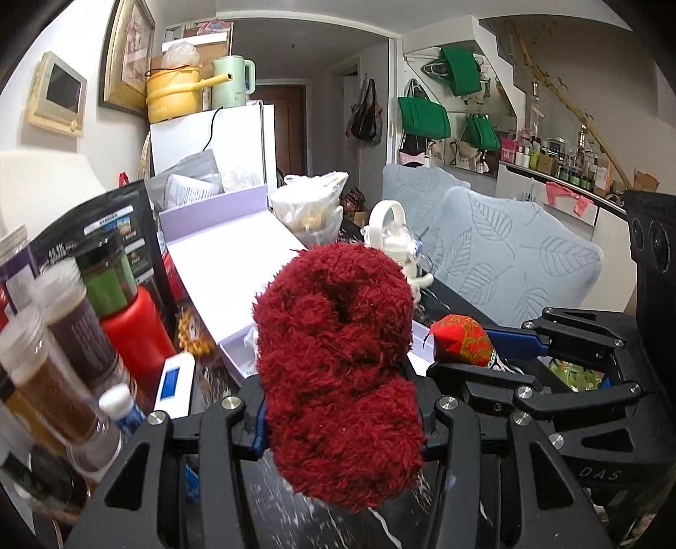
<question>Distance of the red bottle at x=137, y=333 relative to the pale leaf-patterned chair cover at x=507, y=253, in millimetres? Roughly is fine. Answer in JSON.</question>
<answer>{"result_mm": 692}</answer>
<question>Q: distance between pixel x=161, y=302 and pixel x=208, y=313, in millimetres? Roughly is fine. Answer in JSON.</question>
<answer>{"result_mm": 102}</answer>
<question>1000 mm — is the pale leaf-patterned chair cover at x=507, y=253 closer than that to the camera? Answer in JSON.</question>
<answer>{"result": true}</answer>
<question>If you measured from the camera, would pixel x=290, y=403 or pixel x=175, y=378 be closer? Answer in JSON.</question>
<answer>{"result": "pixel x=290, y=403"}</answer>
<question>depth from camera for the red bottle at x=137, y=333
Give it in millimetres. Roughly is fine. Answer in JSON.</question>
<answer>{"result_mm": 219}</answer>
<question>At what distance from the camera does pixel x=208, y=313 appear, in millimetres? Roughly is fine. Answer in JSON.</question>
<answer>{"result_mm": 329}</answer>
